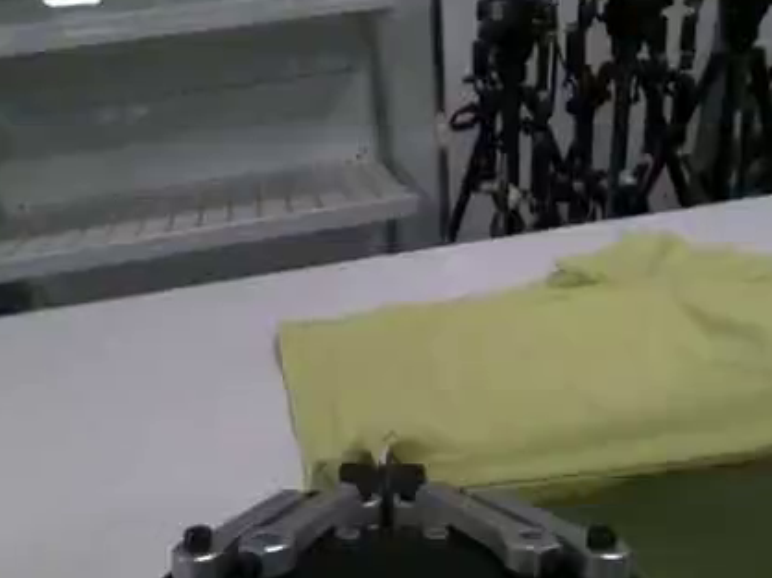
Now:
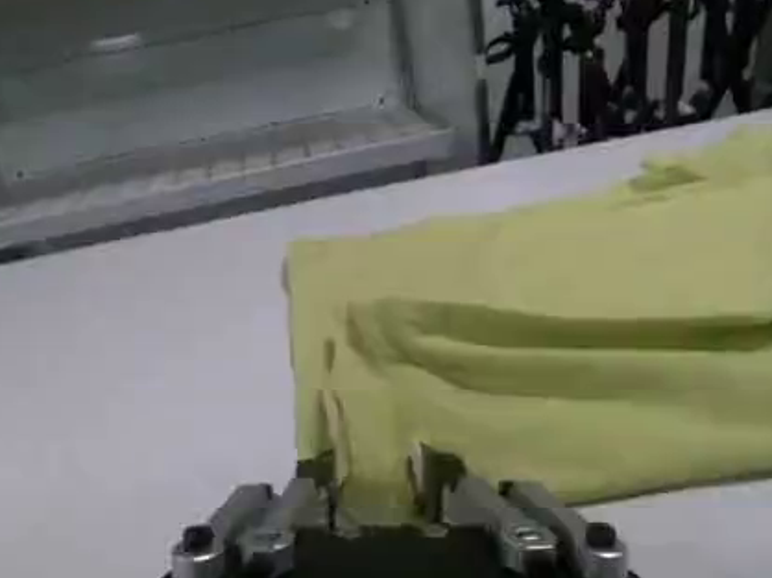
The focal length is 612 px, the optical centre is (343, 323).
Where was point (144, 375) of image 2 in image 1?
[160, 421]
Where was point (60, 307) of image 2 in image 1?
[84, 357]
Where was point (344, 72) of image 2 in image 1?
[325, 130]
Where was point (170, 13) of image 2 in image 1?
[169, 70]
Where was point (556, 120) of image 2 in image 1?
[512, 186]
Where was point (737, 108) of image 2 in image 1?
[672, 183]
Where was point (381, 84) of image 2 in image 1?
[358, 141]
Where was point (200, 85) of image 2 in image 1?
[193, 135]
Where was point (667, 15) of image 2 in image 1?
[612, 100]
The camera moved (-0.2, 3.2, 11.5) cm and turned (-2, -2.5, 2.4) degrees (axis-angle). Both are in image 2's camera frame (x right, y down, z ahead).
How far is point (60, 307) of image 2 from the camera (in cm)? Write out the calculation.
In image 1: (84, 357)
Lens distortion: small
Corrected for the turn = (84, 357) rotated by (2, 2.5, -2.4) degrees = (116, 345)
Parallax in x = 116 - 60 = 56 px
Pixels from centre = 116 - 343 = -227 px
Depth = (focal length * move right - pixels from centre * move ahead) / parallax = (612 * (-0.2) - (-227) * 11.5) / 56 = (-122.4 - (-2610.5)) / 56 = 2488.1 / 56 = 44.4 cm
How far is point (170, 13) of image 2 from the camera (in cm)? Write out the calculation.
In image 1: (169, 70)
Lens distortion: small
Corrected for the turn = (169, 70) rotated by (2, 2.5, -2.4) degrees = (184, 55)
Parallax in y = 55 - 13 = 42 px
Pixels from centre = 55 - 323 = -268 px
Depth = (focal length * move down - pixels from centre * move ahead) / parallax = (612 * 3.2 - (-268) * 11.5) / 42 = (1958.4 - (-3082)) / 42 = 5040.4 / 42 = 120.0 cm
